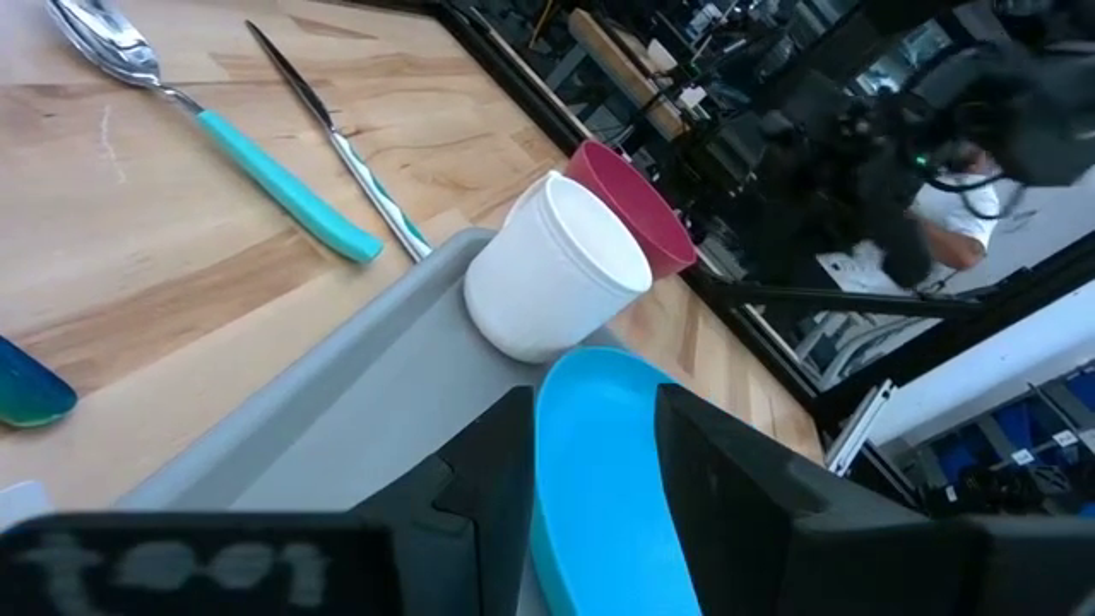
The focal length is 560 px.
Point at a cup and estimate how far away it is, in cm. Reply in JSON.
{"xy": [560, 271], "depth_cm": 29.4}
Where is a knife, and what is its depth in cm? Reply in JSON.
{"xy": [408, 236], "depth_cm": 34.0}
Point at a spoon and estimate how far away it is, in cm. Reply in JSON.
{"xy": [96, 28], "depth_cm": 25.2}
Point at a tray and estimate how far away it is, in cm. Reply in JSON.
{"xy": [378, 396], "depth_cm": 25.6}
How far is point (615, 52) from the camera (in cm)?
173.4
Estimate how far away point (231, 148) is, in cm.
27.6
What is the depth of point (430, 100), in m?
0.508
